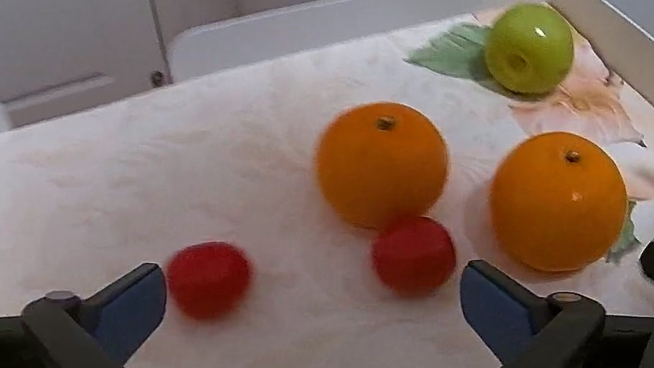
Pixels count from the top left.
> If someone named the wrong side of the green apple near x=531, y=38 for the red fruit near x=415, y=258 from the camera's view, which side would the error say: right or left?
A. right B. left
A
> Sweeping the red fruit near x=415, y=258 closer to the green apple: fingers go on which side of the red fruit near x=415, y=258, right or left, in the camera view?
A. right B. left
B
